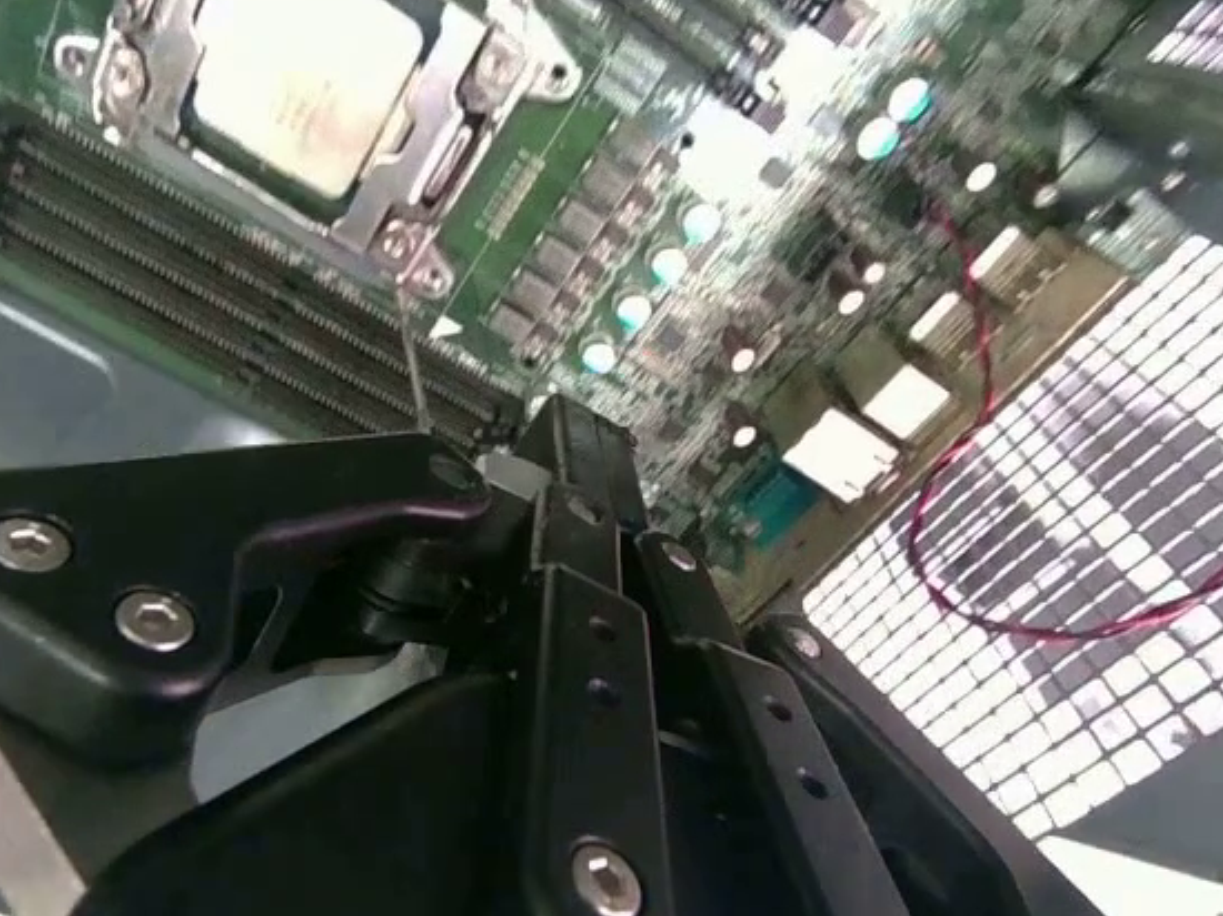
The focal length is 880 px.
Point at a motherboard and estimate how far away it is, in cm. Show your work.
Location: (699, 198)
Opposite edges: (10, 289), (1128, 289)
Apparent span = 1128 - 10 = 1118 px
Real span ≈ 26.3 cm
Depth = focal length * real span / apparent span = 880 * 26.3 / 1118 = 20.7 cm
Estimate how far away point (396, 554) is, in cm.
10.8
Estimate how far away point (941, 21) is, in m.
0.187
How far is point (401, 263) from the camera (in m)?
0.217
